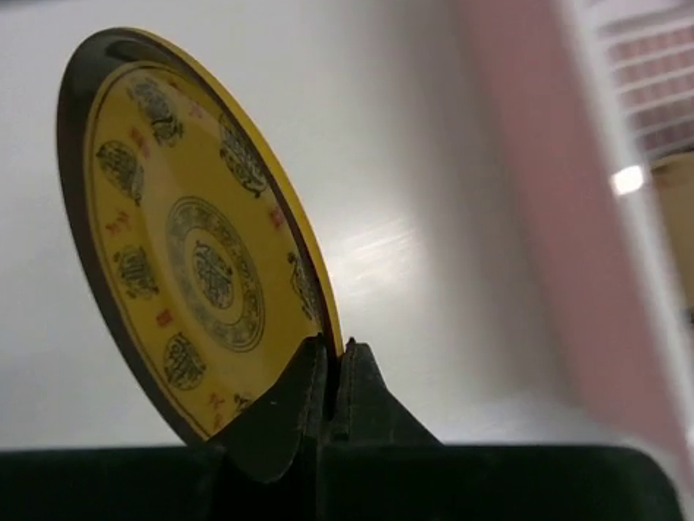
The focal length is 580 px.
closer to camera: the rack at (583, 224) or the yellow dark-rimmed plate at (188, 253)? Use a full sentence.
When the rack at (583, 224) and the yellow dark-rimmed plate at (188, 253) are compared by distance to the camera, the closer is the yellow dark-rimmed plate.

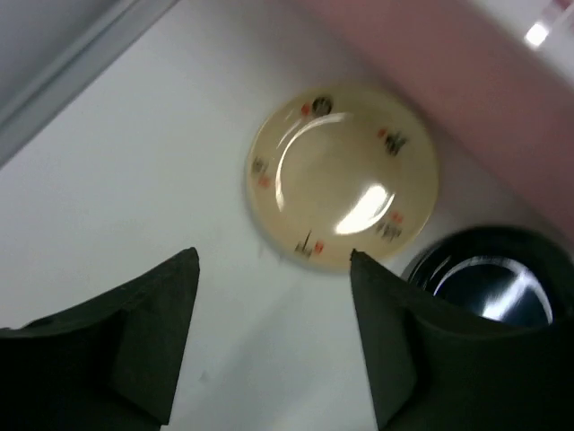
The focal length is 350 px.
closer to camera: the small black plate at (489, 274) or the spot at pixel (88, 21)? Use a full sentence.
When the small black plate at (489, 274) and the spot at pixel (88, 21) are compared by distance to the camera, the closer is the small black plate at (489, 274).

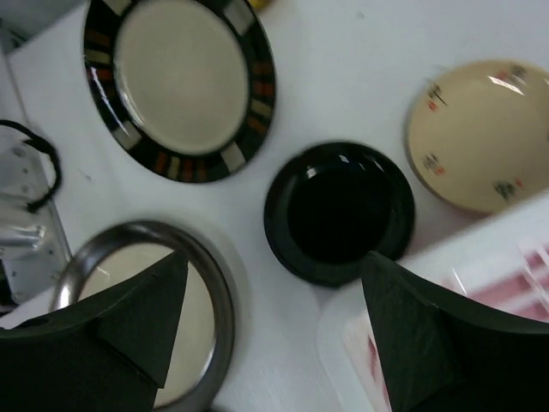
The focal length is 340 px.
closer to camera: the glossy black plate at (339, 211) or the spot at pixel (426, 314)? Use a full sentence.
When the glossy black plate at (339, 211) and the spot at pixel (426, 314) are compared by distance to the camera, the closer is the spot at pixel (426, 314).

